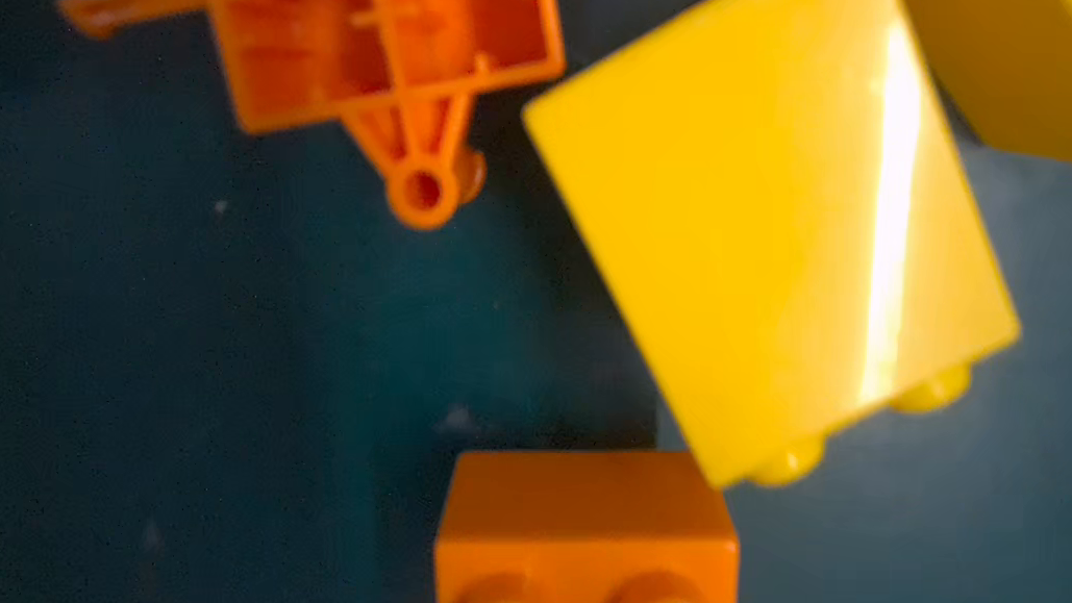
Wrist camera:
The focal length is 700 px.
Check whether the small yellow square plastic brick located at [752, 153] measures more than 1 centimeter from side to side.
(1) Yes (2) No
(1) Yes
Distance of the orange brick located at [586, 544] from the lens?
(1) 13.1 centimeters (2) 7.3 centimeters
(2) 7.3 centimeters
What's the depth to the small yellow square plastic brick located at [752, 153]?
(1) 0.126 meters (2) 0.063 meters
(2) 0.063 meters
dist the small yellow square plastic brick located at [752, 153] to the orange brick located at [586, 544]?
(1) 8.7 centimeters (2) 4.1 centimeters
(2) 4.1 centimeters
